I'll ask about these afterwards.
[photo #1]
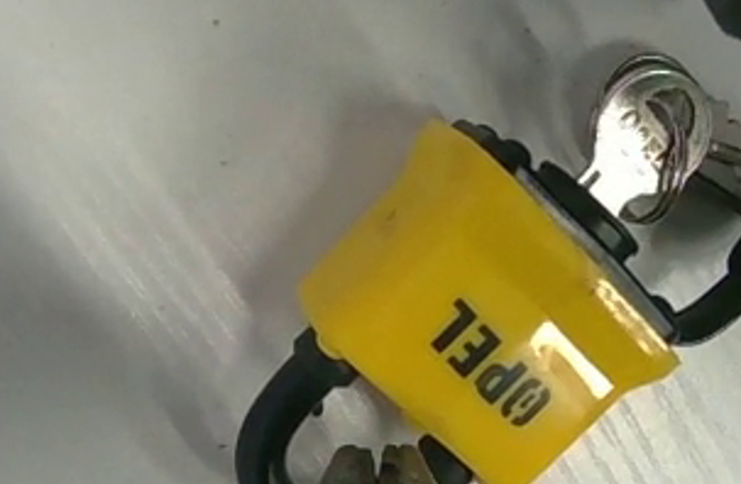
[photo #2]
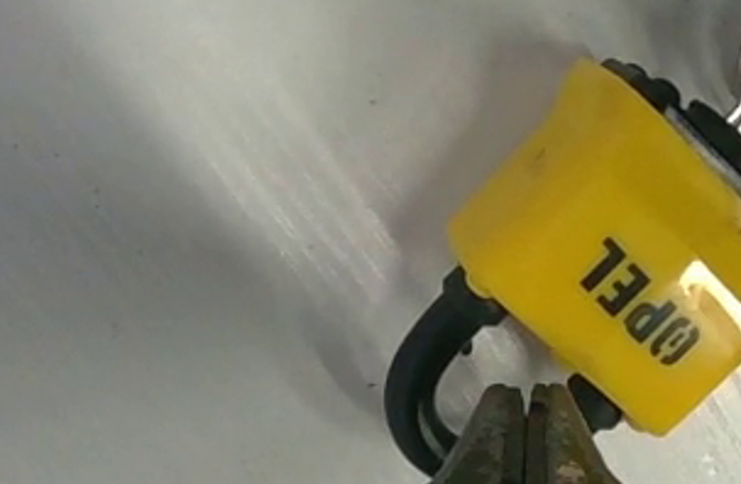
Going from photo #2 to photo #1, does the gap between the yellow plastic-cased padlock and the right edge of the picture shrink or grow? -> Grow.
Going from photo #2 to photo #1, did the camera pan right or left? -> Right.
